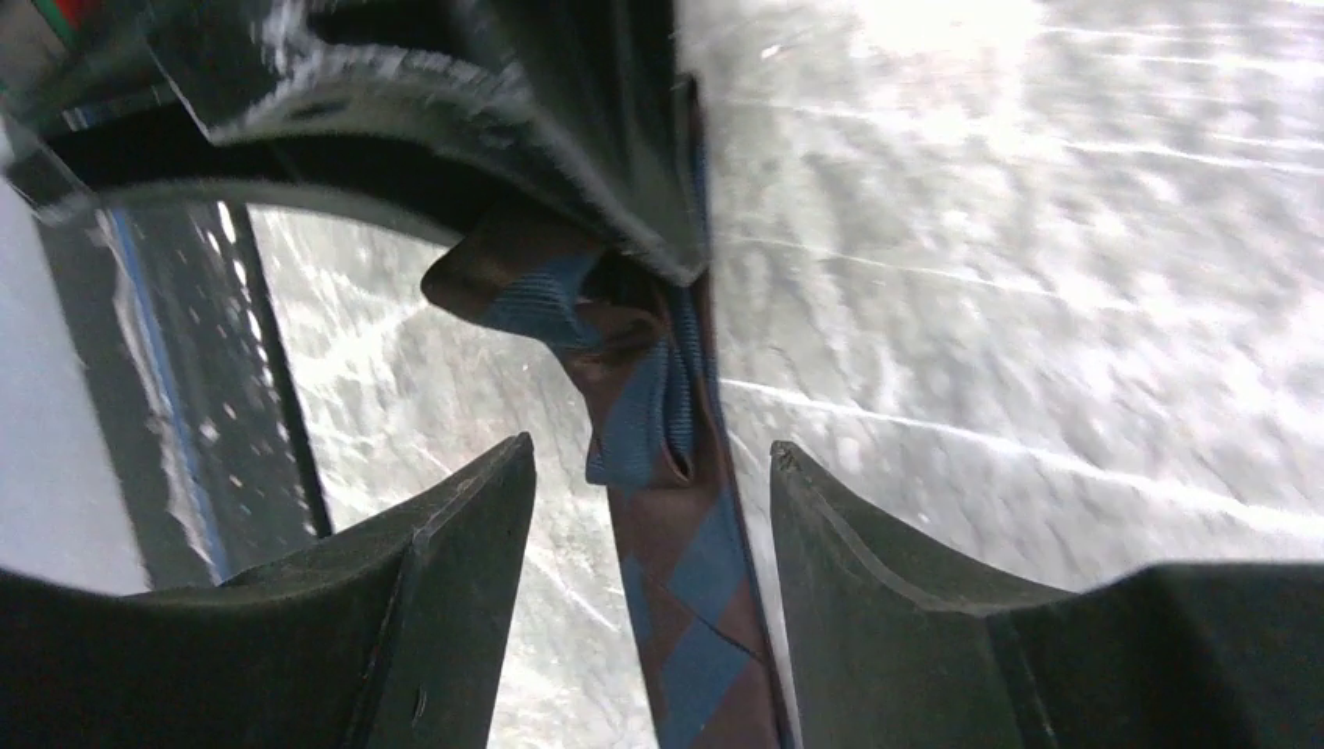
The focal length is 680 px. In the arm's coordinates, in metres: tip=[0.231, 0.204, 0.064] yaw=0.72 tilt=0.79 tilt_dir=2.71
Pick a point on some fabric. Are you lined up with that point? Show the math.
Fabric: pixel (531, 280)
Going straight down, the gripper lands at: (720, 410)
Gap right in the picture ≈ -0.020 m
Gap up in the picture ≈ 0.039 m
Picture right, in the arm's axes = (cos(yaw), sin(yaw)) = (cos(0.72), sin(0.72)) = (0.752, 0.659)
Picture up, in the arm's axes = (-sin(yaw), cos(yaw)) = (-0.659, 0.752)
Move = gap right × picture right + gap up × picture up = -0.020 × (0.752, 0.659) + 0.039 × (-0.659, 0.752) = (-0.041, 0.016) m
Goal = tip + move = (0.231, 0.204) + (-0.041, 0.016) = (0.190, 0.220) m
Distance to move = √((-0.041)² + 0.016²) = 0.044 m
Lined up (within 0.02 m)? 0.044 ≥ 0.02, so no
